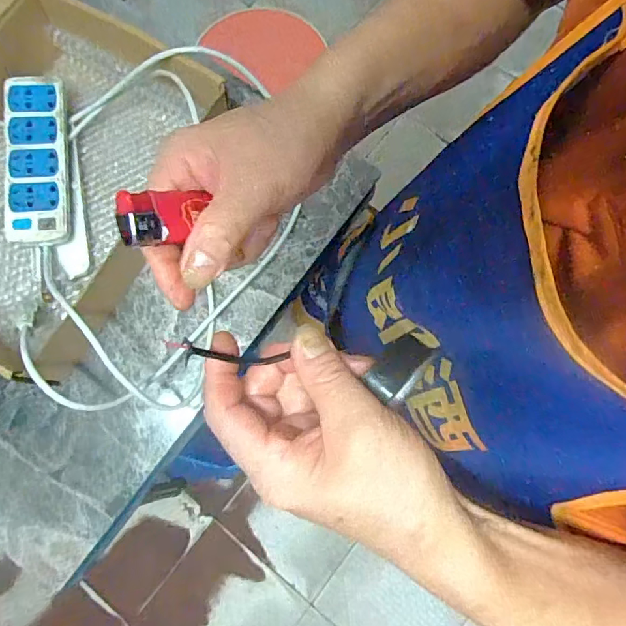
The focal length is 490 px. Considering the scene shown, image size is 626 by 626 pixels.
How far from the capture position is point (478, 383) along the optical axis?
295mm

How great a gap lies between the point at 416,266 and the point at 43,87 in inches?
20.07

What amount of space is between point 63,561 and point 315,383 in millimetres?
433

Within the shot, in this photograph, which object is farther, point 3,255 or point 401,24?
point 3,255

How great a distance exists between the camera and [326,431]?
22.8 centimetres

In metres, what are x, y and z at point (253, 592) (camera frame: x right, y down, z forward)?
(-0.137, 0.640, 1.135)

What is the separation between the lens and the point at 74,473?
52.4cm

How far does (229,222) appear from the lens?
0.227 meters

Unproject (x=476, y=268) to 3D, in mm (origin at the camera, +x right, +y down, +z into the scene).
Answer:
(97, -27, 294)

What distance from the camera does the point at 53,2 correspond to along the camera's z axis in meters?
0.557

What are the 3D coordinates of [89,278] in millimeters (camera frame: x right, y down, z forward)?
(-262, -41, 562)

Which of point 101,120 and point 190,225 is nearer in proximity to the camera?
point 190,225

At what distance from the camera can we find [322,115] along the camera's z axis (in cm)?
25.2

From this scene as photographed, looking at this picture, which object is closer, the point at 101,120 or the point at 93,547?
the point at 93,547

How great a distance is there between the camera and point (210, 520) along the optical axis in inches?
46.74

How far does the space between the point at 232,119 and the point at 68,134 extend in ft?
1.437

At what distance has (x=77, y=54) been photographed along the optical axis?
0.596m

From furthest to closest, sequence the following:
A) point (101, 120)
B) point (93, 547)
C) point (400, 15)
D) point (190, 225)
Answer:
point (101, 120), point (93, 547), point (400, 15), point (190, 225)

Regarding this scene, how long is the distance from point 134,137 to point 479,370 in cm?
51.1

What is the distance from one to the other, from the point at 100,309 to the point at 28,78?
28.5 cm

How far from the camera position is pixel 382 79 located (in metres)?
0.282

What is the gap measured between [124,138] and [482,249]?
19.30 inches

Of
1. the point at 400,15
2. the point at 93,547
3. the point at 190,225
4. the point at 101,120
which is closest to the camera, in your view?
the point at 190,225
